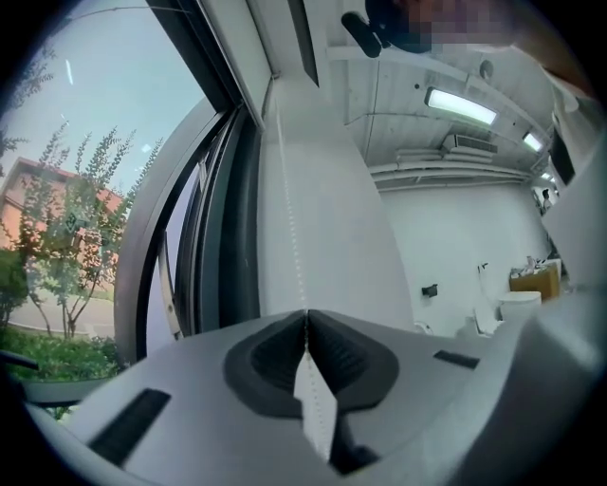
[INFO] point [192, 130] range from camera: 26.6 centimeters
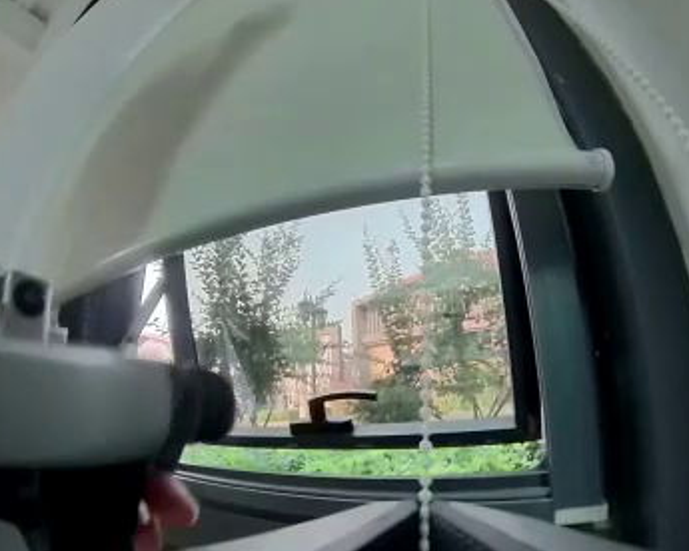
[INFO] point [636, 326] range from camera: 10.1 centimeters
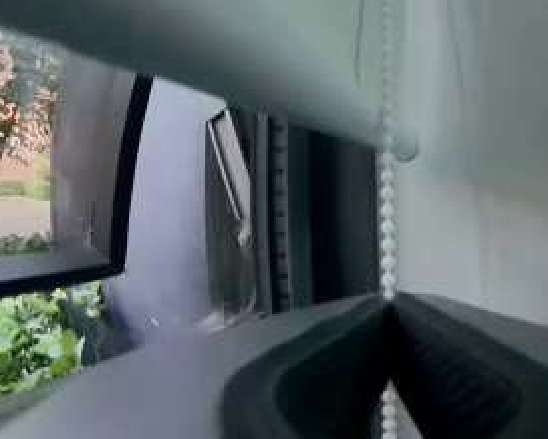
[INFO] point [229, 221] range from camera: 28.2 centimeters
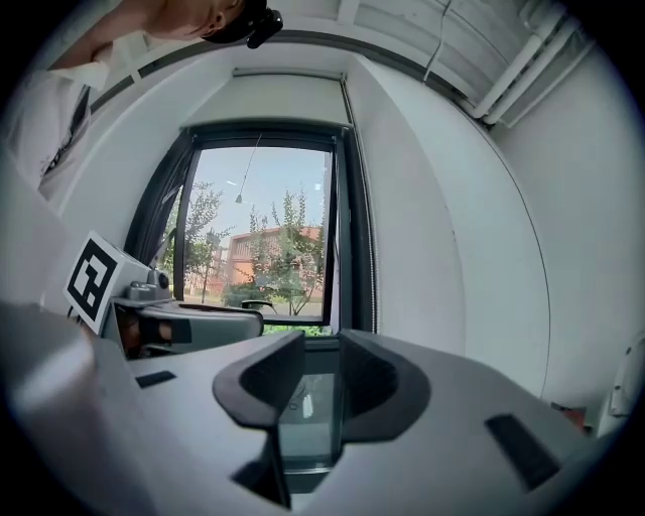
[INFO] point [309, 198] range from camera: 62.0 centimeters
